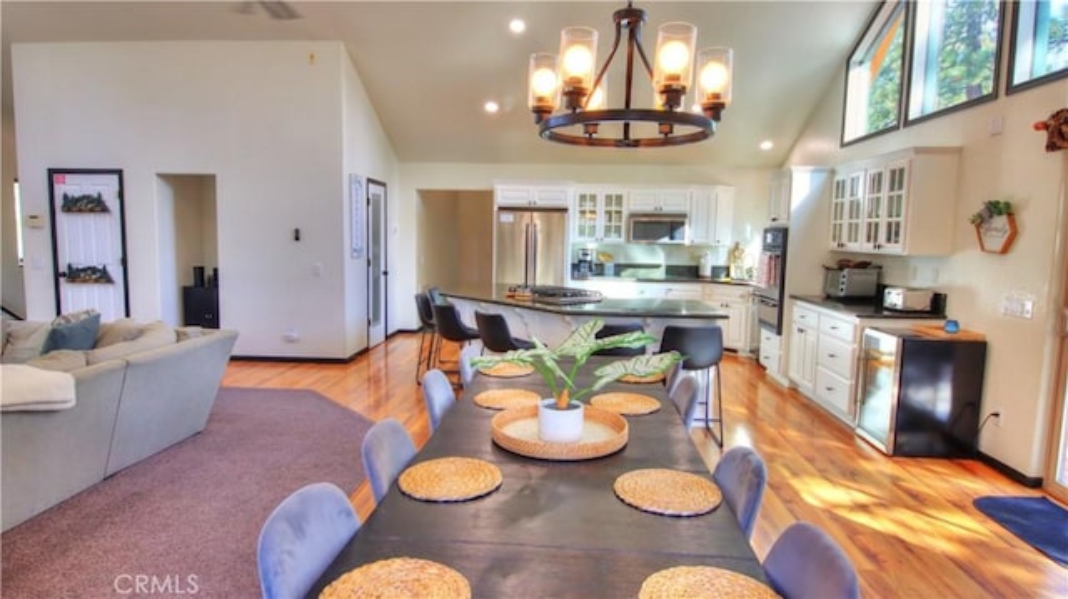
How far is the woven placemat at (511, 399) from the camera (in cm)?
247.9
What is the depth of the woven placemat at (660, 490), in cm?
161.2
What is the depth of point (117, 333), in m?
4.062
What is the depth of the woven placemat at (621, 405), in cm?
245.7
